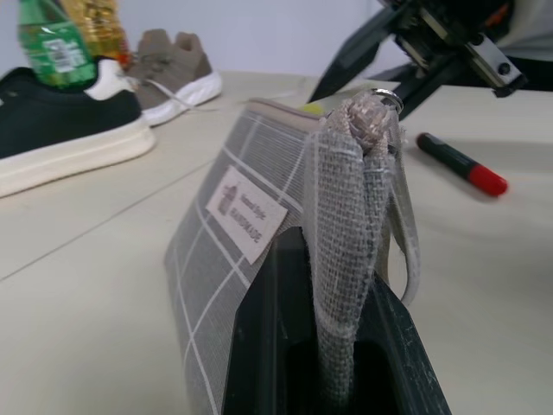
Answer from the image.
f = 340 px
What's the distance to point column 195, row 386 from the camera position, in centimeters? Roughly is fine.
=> 14
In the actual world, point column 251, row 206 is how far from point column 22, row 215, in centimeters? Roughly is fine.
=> 28
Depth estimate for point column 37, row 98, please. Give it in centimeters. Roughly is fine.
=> 34
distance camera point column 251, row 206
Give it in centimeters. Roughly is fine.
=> 14
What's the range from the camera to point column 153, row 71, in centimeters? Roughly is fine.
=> 50
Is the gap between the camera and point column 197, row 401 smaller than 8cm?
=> no
